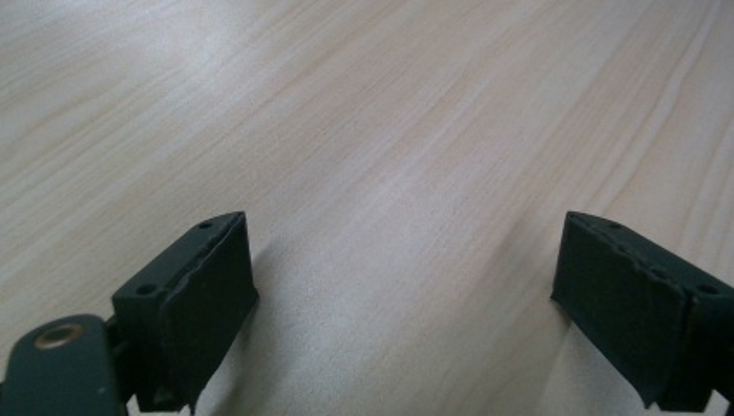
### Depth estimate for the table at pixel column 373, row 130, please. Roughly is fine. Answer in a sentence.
The distance between the lens and the table at pixel column 373, row 130 is 13 cm.

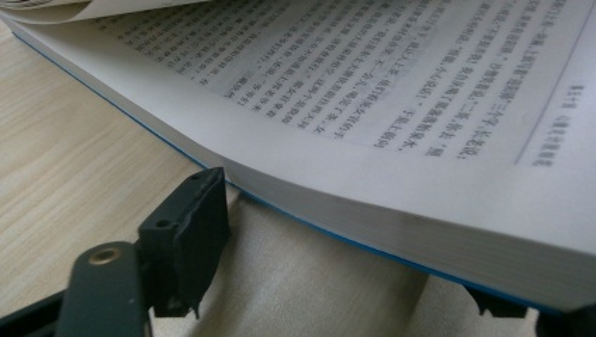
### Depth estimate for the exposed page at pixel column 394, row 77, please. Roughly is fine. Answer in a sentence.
The distance between the lens and the exposed page at pixel column 394, row 77 is 10 cm.

